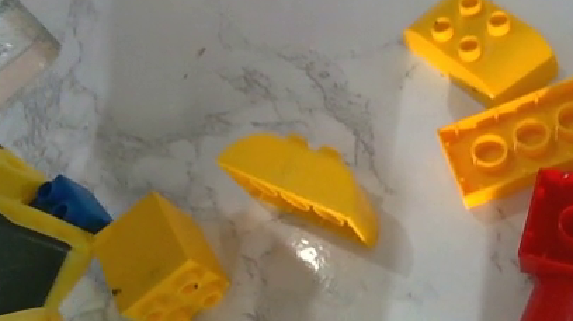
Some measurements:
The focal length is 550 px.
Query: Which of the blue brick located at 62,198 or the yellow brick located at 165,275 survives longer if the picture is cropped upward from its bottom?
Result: the blue brick
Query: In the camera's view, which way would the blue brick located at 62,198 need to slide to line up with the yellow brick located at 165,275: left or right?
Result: right
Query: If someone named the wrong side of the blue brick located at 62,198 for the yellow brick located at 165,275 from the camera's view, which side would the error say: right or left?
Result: left
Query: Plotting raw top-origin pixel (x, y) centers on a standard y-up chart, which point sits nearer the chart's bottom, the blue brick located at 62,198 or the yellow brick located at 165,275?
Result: the blue brick
